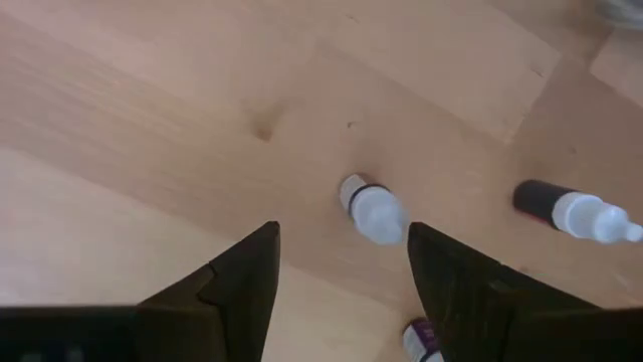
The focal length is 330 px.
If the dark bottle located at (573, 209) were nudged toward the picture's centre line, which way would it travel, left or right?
Left
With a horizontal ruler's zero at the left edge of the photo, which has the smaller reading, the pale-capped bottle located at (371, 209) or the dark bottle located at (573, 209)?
The pale-capped bottle
